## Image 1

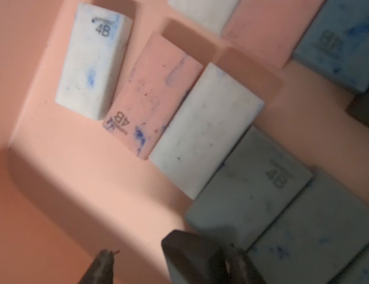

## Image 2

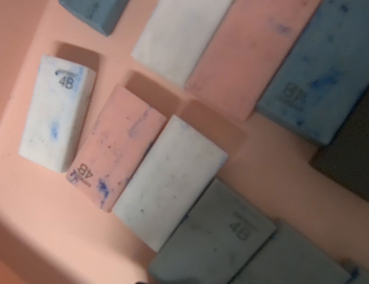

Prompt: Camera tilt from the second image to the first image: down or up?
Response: down

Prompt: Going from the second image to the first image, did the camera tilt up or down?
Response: down

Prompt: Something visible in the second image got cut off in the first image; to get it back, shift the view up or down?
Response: up

